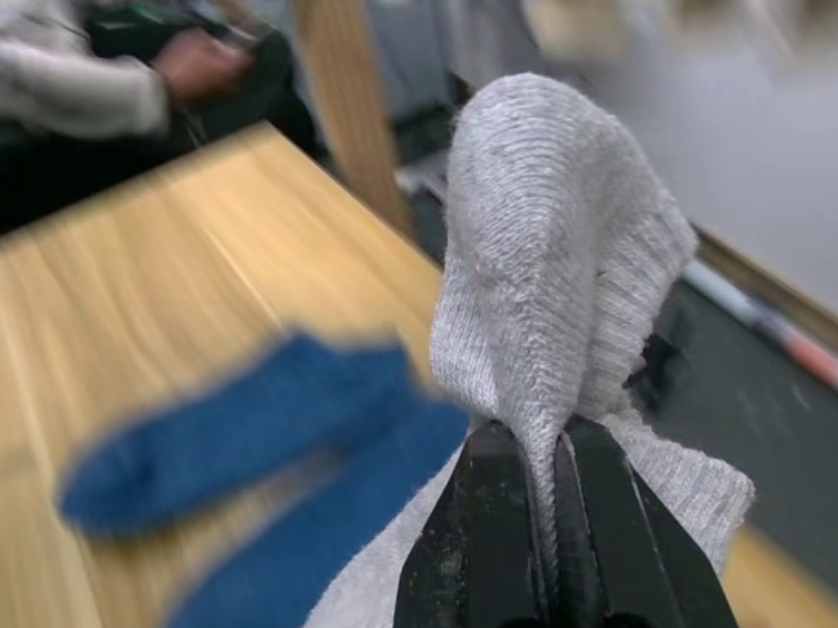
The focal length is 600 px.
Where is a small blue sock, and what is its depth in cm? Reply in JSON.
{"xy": [312, 394], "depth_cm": 31.1}
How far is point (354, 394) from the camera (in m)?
0.305
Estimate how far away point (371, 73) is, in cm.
43.5
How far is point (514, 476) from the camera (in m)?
0.075
